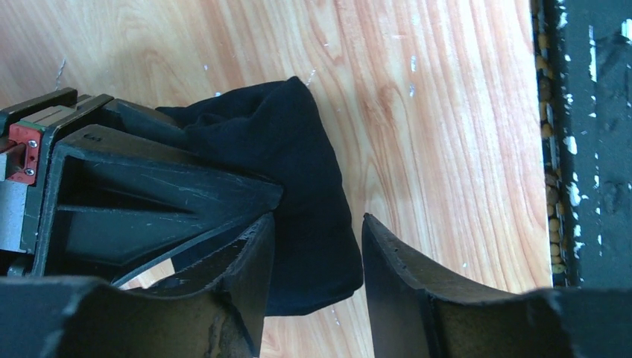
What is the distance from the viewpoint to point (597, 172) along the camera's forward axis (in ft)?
0.435

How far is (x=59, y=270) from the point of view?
0.123 metres

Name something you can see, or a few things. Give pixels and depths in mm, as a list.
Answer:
- black rail (588, 135): 128 mm
- black underwear (308, 171): 141 mm

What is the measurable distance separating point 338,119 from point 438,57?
49mm

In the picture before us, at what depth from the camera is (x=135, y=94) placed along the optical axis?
6.79 inches

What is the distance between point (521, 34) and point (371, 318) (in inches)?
4.77

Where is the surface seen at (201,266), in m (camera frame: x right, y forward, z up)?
(-0.032, 0.086, -0.023)

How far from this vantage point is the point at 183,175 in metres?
0.120

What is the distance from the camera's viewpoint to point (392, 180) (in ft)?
0.512

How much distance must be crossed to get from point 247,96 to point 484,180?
113 millimetres

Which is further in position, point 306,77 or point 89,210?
point 306,77

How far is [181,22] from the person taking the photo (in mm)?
151

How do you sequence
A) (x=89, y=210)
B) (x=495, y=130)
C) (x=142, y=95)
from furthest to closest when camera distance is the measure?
(x=142, y=95)
(x=495, y=130)
(x=89, y=210)

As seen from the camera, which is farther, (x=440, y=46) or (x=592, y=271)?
(x=592, y=271)

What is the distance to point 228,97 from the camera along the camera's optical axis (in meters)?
0.148

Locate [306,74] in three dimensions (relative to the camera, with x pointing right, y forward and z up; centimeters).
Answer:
(-0.7, 14.6, 4.9)

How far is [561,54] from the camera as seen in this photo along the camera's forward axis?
120 mm
